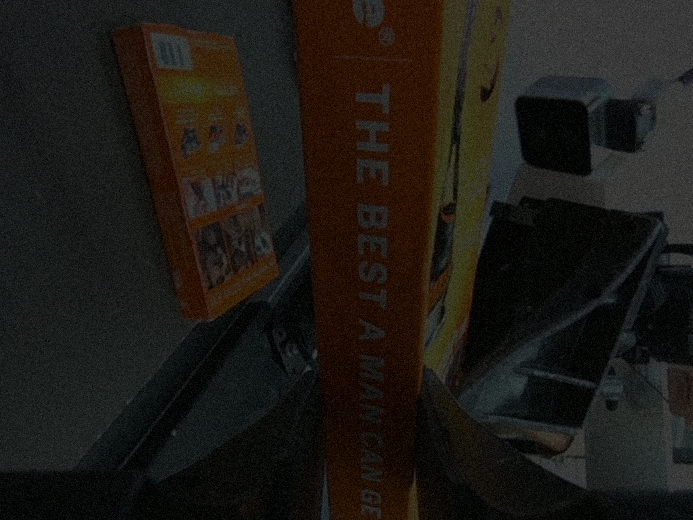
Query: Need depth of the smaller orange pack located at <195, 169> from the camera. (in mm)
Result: 328 millimetres.
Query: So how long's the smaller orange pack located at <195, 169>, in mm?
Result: 176 millimetres.
